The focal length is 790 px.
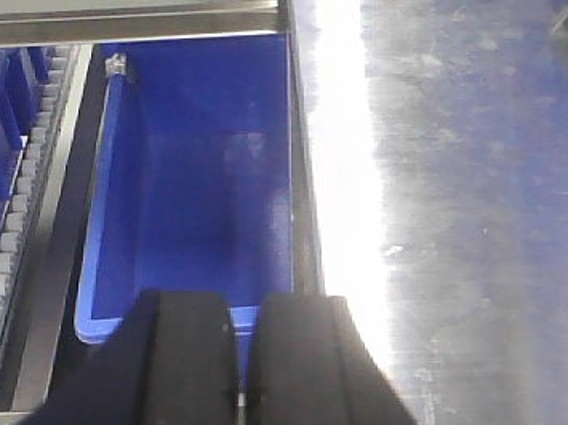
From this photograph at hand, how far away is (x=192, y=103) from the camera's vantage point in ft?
3.64

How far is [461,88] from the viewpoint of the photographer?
0.34 m

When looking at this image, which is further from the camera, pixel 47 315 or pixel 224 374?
pixel 47 315

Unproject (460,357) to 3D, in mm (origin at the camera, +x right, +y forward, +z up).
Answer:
(50, 237, -41)

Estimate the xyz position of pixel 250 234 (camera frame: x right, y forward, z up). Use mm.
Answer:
(-43, 1012, -27)

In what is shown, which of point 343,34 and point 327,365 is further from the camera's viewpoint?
point 343,34

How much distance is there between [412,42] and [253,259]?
62.8 centimetres

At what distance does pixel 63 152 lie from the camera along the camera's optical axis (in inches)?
45.45

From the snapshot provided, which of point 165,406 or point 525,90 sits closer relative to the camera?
point 165,406

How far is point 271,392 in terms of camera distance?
0.309 ft

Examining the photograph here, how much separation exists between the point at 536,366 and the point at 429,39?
0.19 meters

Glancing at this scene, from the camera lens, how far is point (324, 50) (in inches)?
14.50

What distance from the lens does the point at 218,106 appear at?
1120 millimetres

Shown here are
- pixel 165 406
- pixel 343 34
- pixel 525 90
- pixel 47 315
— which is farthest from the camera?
pixel 47 315

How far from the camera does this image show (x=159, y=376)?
9.7cm

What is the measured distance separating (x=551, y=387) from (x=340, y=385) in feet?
0.50

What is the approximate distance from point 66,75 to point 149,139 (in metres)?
0.25

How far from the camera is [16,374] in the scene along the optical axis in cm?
89.8

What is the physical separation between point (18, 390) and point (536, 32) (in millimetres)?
695

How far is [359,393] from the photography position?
0.317ft

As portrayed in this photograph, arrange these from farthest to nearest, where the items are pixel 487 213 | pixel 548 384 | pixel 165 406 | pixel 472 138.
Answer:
pixel 472 138 > pixel 487 213 > pixel 548 384 > pixel 165 406

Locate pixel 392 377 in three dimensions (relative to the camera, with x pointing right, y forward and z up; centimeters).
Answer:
(3.2, 24.1, -4.8)

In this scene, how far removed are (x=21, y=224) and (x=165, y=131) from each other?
245mm
